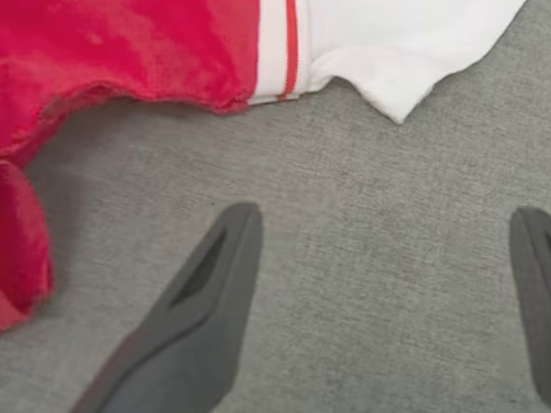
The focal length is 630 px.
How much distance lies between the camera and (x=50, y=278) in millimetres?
194

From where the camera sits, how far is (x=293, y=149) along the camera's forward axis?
0.740ft

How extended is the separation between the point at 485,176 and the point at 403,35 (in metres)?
0.062

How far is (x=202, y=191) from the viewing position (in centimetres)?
22.1

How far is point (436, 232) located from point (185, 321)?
0.458 ft

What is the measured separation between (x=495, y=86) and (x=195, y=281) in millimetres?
180

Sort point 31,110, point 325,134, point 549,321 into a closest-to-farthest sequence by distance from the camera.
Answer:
1. point 549,321
2. point 31,110
3. point 325,134

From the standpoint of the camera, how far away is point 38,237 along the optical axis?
0.189 m

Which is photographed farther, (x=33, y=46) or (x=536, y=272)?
(x=33, y=46)

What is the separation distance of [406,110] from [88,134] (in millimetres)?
113

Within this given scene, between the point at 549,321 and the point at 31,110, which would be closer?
the point at 549,321

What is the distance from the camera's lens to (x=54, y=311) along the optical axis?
0.683 feet

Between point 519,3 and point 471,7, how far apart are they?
2.3 centimetres

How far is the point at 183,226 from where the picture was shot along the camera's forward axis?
21.6cm

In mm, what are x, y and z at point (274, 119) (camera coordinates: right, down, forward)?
(0, -33, 232)

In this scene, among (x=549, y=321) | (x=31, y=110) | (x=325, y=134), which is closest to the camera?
(x=549, y=321)

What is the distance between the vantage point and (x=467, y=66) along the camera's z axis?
9.43 inches

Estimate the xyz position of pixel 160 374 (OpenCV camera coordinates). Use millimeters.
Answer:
(-13, 19, 78)

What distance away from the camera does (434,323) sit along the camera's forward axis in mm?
196

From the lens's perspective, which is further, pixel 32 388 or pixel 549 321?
pixel 32 388

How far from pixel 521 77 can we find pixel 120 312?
0.169 meters

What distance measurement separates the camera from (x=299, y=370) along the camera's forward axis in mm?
194

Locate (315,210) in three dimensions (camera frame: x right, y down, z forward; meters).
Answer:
(0.014, 0.001, 0.215)
